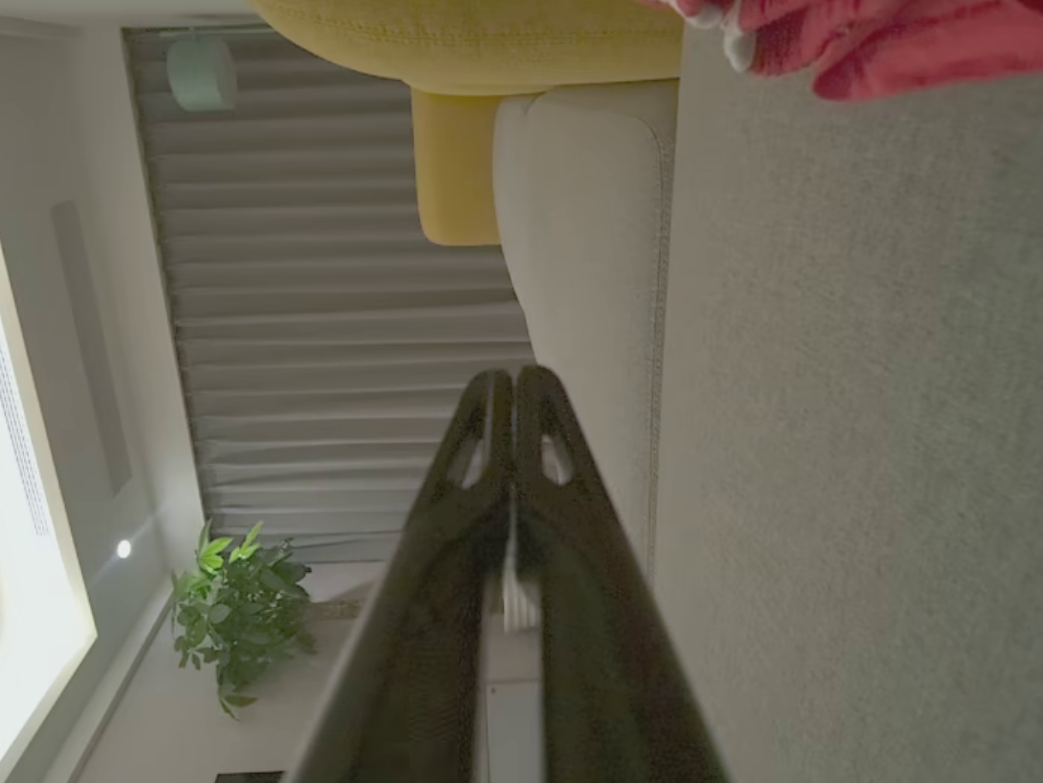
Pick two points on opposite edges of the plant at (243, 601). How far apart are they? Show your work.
Real size: about 69.0 cm
Opposite edges: (181, 655), (291, 561)
Size in pixels = sqrt((291 - 181)^2 + (655 - 561)^2) = 145 px
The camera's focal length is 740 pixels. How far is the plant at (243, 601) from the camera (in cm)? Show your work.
Distance from the camera = focal length * real size / size in pixels = 740 * 69.0 / 145 = 352.1 cm
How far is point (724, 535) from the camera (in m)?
0.315
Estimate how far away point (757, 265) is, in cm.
27.5
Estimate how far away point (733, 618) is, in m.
0.308
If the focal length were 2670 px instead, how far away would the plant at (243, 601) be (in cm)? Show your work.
Distance from the camera = focal length * real size / size in pixels = 2670 * 69.0 / 145 = 1270.6 cm
